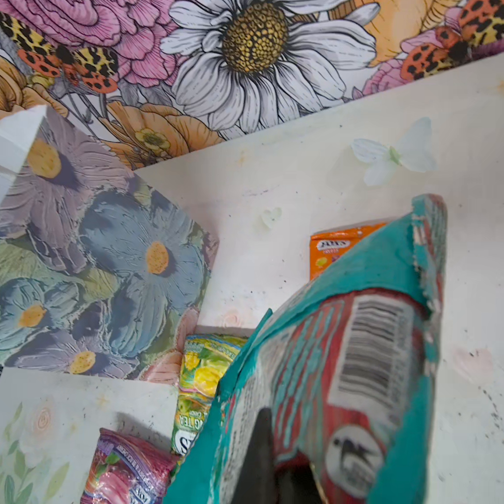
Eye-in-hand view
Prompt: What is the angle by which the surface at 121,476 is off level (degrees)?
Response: 9 deg

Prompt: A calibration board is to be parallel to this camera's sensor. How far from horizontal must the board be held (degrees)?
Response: 37 deg

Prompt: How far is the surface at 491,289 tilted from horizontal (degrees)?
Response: 0 deg

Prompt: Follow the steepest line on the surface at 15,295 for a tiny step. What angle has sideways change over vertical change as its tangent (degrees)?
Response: 2 deg

